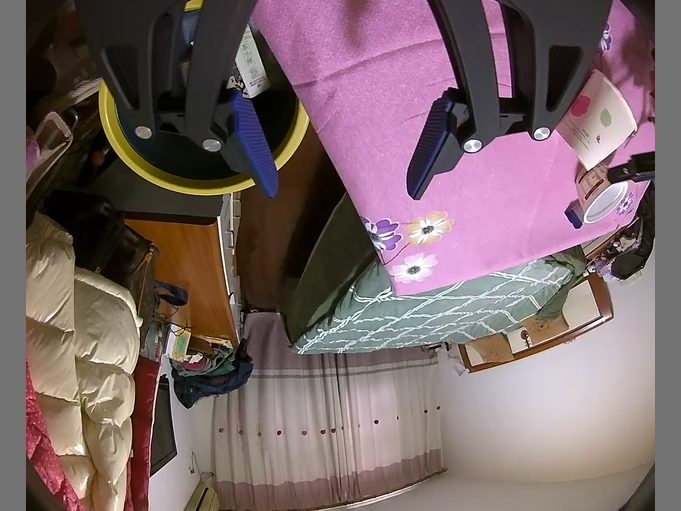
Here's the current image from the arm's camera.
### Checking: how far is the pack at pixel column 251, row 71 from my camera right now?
0.22 meters

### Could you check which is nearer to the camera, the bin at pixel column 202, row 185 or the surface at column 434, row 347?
The bin at pixel column 202, row 185

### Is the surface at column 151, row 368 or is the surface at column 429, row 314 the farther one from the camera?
The surface at column 429, row 314

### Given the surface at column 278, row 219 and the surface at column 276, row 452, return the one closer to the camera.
The surface at column 278, row 219

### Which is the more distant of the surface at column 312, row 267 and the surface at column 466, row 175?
The surface at column 312, row 267

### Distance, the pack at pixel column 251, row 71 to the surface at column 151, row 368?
0.63 meters

